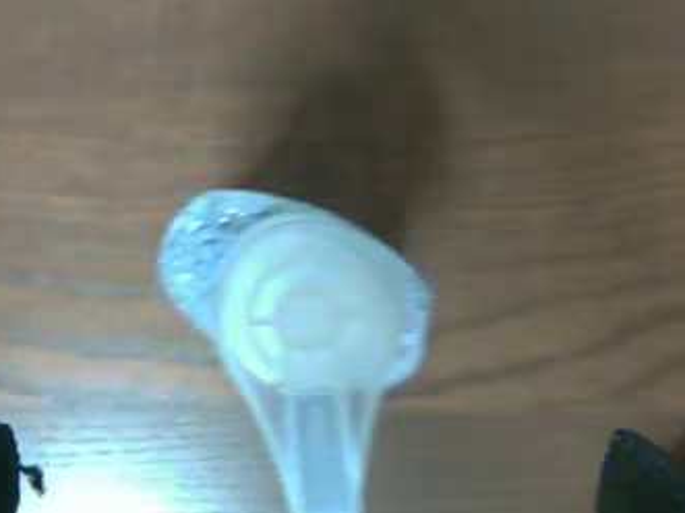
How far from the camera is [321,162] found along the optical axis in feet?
0.937

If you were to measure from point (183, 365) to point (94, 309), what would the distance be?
0.044 meters

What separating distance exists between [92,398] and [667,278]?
0.253 metres

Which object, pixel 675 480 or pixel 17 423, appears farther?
pixel 17 423

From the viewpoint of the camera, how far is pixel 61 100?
274mm

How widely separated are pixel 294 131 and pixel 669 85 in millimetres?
165

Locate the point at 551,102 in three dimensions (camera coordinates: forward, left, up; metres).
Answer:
(0.294, -0.090, 0.067)

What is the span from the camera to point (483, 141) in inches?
11.49

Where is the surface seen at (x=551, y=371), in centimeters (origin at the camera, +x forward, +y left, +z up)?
(29.7, -8.9, -4.9)

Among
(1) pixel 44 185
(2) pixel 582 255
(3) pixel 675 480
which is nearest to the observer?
(3) pixel 675 480

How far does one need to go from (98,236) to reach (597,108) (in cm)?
22.1

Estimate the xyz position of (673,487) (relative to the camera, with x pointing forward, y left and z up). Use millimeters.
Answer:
(80, -38, -26)

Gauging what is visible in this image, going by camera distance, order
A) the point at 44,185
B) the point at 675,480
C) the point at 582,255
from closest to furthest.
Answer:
the point at 675,480
the point at 44,185
the point at 582,255

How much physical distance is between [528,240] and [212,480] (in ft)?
0.557

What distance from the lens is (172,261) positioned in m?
0.185

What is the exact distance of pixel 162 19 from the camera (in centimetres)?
27.7

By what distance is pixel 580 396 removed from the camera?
0.979 ft

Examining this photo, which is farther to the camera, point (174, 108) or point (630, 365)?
point (630, 365)

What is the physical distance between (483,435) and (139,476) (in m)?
0.147

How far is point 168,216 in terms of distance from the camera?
28.0 cm

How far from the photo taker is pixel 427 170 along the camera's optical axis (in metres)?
0.290

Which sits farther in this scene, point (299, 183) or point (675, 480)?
point (299, 183)

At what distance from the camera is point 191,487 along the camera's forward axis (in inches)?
11.18
